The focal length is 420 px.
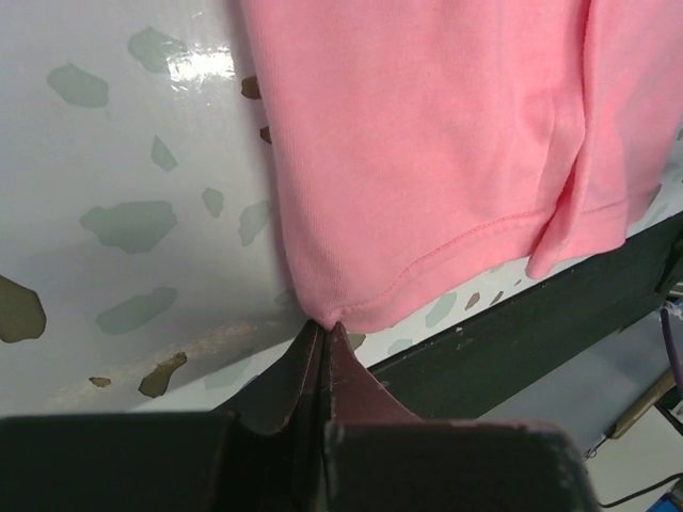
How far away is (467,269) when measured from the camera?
162 mm

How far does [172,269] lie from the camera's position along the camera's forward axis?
110mm

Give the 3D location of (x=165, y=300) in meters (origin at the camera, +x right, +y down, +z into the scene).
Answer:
(-0.051, 0.011, 0.115)

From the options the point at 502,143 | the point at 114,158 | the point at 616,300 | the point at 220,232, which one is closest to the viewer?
the point at 114,158

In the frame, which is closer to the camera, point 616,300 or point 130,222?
point 130,222

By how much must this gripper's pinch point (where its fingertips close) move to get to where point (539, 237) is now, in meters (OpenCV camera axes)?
(0.088, -0.034, 0.024)

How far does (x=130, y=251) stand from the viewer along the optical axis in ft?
0.333

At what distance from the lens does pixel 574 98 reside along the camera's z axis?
13.9 cm

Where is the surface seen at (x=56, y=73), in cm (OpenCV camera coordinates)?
(-5.3, -3.4, 7.5)

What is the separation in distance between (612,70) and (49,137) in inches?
6.89

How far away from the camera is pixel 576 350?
33.3 cm

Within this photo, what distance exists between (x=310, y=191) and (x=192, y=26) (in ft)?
0.145

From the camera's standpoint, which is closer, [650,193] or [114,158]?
[114,158]

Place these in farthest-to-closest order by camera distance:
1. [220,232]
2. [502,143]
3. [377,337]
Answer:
[377,337], [502,143], [220,232]

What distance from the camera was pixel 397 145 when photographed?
11.9 centimetres

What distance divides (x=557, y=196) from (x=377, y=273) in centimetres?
8.2

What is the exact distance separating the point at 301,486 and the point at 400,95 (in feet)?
0.309

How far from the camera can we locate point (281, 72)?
9.0cm

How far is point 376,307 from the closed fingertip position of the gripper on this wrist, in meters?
0.020

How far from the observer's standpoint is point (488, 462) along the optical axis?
31mm

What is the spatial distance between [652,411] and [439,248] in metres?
0.825

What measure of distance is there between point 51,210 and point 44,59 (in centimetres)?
3.0

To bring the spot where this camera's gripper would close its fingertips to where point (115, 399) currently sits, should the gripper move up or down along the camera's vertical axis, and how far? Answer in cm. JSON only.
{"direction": "down", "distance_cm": 1.8}

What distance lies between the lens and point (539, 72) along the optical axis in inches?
5.19

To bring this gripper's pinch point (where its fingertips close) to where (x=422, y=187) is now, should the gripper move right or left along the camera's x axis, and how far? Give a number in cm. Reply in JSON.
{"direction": "right", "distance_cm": 3.1}

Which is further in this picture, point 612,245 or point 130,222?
point 612,245

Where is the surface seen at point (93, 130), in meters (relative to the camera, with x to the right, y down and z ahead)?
(-0.052, -0.026, 0.083)
